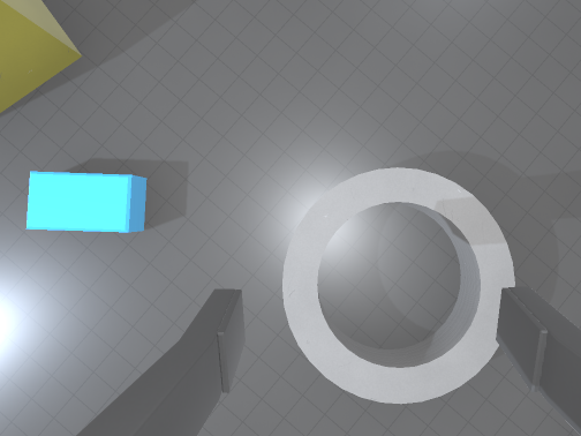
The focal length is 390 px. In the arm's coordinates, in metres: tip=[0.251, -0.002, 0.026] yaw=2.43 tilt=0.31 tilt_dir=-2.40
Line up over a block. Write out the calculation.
Block: at (85, 202)
Going straight down, the gripper lands at: (345, 272)
Error right in the picture ≈ -0.123 m
Error up in the picture ≈ 0.037 m
Picture right, in the arm's axes = (cos(yaw), sin(yaw)) = (cos(2.43), sin(2.43)) = (-0.757, 0.653)
Picture up, in the arm's axes = (-sin(yaw), cos(yaw)) = (-0.653, -0.757)
Move = error right × picture right + error up × picture up = -0.123 × (-0.757, 0.653) + 0.037 × (-0.653, -0.757) = (0.069, -0.108) m
New position = tip + move = (0.251, -0.002) + (0.069, -0.108) = (0.320, -0.110) m
Length of the move = √(0.069² + (-0.108)²) = 0.128 m
Lined up already (within 0.02 m)? 0.128 ≥ 0.02, so no
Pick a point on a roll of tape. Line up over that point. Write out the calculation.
Roll of tape: at (461, 329)
Going straight down, the gripper lands at: (345, 272)
Error right in the picture ≈ 0.054 m
Error up in the picture ≈ -0.025 m
Picture right, in the arm's axes = (cos(yaw), sin(yaw)) = (cos(2.43), sin(2.43)) = (-0.757, 0.653)
Picture up, in the arm's axes = (-sin(yaw), cos(yaw)) = (-0.653, -0.757)
Move = error right × picture right + error up × picture up = 0.054 × (-0.757, 0.653) + (-0.025) × (-0.653, -0.757) = (-0.025, 0.054) m
New position = tip + move = (0.251, -0.002) + (-0.025, 0.054) = (0.226, 0.052) m
Length of the move = √((-0.025)² + 0.054²) = 0.060 m
Lined up already (within 0.02 m)? 0.060 ≥ 0.02, so no
